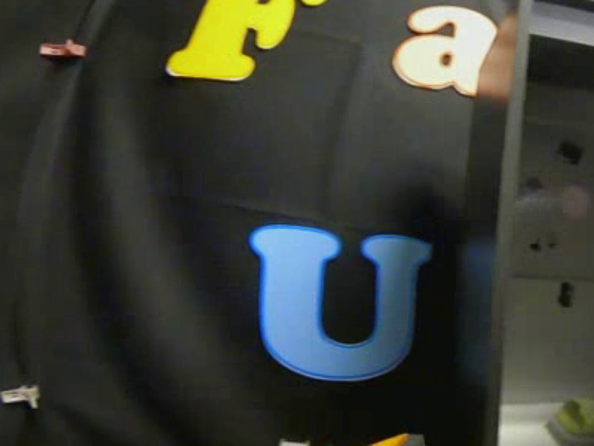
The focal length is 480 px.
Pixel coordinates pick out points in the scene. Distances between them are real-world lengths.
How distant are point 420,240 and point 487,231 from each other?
407 millimetres

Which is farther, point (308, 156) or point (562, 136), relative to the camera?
point (308, 156)

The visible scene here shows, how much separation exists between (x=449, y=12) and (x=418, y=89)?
0.754 ft

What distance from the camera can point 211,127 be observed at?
0.880 metres

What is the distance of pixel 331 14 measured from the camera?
0.905 m

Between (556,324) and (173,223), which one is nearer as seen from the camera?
(556,324)

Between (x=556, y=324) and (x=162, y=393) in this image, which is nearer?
(x=556, y=324)

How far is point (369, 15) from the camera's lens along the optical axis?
35.68 inches

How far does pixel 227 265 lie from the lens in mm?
859

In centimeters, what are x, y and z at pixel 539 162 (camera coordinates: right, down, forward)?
(39.2, -11.5, 69.6)

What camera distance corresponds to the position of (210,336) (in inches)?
33.33

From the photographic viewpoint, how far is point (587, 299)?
0.643 metres

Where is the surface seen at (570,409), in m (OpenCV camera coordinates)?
(0.349, 0.305, 0.531)

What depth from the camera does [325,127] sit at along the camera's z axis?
882 millimetres

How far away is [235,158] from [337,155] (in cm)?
19.3

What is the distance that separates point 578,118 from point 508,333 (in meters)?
0.440

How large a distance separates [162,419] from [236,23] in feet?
2.785

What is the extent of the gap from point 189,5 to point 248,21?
0.148 metres

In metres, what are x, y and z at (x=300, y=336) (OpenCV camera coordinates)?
(-0.004, 0.226, 0.845)

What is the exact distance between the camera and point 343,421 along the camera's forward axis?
83.0 cm

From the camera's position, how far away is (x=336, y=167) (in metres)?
0.876
